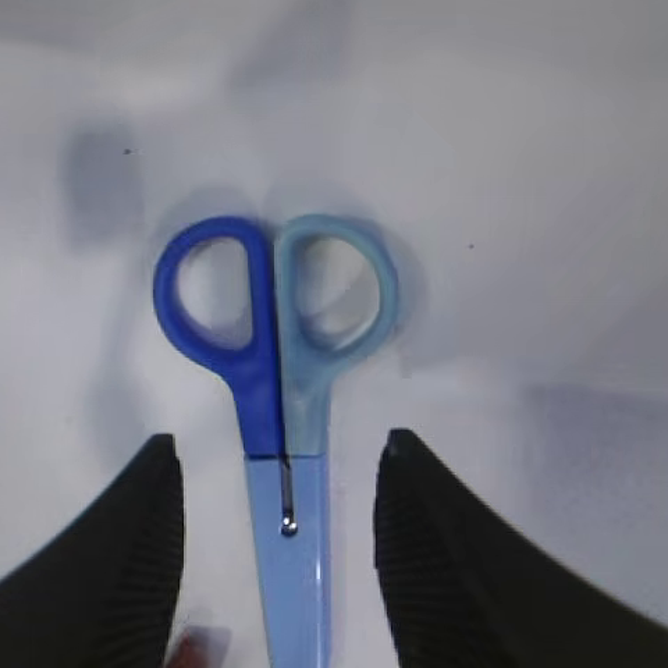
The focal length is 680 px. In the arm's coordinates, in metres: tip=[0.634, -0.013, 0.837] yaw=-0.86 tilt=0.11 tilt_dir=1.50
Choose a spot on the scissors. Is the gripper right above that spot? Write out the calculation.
Scissors: pixel (274, 404)
Where the gripper would land: (283, 375)
Error right in the picture ≈ -0.002 m
Error up in the picture ≈ -0.007 m
Picture right, in the arm's axes = (cos(yaw), sin(yaw)) = (cos(-0.86), sin(-0.86)) = (0.652, -0.758)
Picture up, in the arm's axes = (-sin(yaw), cos(yaw)) = (0.758, 0.652)
Move = error right * picture right + error up * picture up = -0.002 * (0.652, -0.758) + (-0.007) * (0.758, 0.652) = (-0.007, -0.003) m
Target = tip + move = (0.634, -0.013) + (-0.007, -0.003) = (0.627, -0.016) m
Distance to move = sqrt((-0.007)^2 + (-0.003)^2) = 0.008 m
Lined up (within 0.02 m)? 0.008 < 0.02, so yes
